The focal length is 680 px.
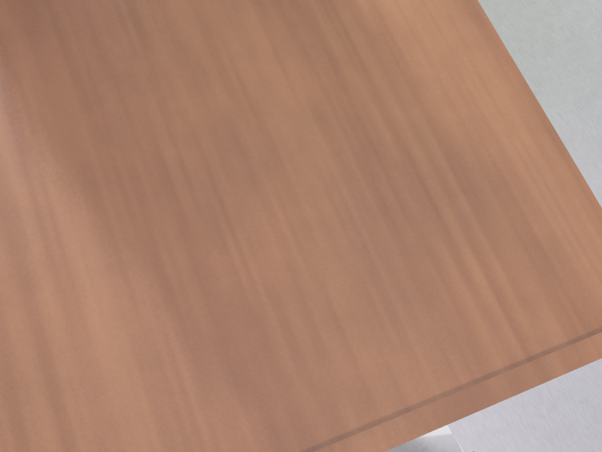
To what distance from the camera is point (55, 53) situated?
0.236 metres

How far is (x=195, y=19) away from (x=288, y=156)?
0.065 m

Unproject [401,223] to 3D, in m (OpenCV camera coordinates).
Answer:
(0.034, -0.001, 0.233)

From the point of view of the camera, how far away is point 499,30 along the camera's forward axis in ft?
7.570

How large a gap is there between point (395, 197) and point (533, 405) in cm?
171.3

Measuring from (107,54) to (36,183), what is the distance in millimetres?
55

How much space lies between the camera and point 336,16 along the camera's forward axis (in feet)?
0.872

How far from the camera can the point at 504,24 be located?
2.323 m

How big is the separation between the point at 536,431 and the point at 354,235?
171.4 centimetres

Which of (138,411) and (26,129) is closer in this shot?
(138,411)

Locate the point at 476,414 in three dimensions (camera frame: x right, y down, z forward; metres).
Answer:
(0.448, 0.480, 1.741)

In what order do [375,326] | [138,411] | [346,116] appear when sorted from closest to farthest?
[138,411] < [375,326] < [346,116]

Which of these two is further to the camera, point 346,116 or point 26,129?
point 346,116

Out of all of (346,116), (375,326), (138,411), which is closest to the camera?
(138,411)

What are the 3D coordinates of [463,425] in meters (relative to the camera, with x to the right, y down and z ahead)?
(0.411, 0.502, 1.724)

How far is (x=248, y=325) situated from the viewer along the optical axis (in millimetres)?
209

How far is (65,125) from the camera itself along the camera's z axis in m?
0.226

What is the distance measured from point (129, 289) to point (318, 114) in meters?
0.091

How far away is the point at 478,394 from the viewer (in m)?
0.212

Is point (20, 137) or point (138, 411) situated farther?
point (20, 137)

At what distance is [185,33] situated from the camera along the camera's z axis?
250 millimetres

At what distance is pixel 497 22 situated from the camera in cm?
232.0

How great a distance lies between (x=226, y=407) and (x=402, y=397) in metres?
0.053
